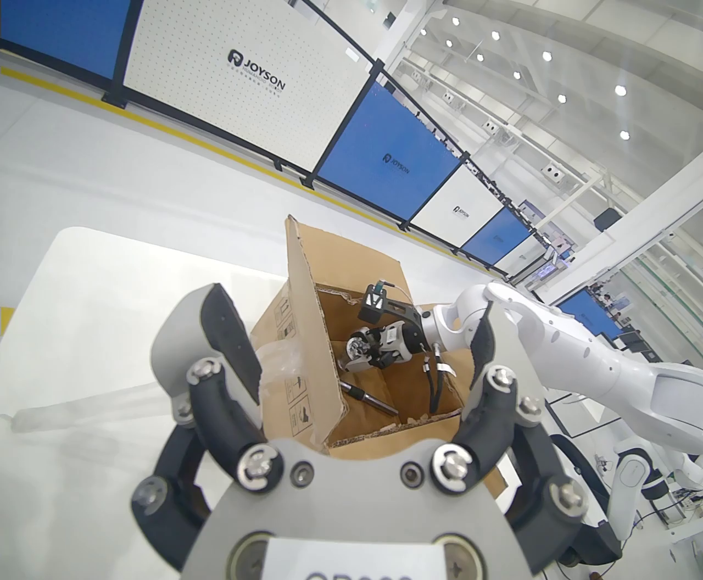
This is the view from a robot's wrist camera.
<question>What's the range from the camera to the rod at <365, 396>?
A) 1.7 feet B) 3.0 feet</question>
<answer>A</answer>
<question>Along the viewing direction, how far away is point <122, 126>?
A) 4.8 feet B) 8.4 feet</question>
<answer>A</answer>
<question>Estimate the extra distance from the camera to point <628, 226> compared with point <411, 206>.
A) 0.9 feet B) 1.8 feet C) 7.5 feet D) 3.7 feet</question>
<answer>D</answer>
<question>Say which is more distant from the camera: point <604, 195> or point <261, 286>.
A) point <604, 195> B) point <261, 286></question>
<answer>A</answer>
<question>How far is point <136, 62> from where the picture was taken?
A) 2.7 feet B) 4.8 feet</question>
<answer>B</answer>
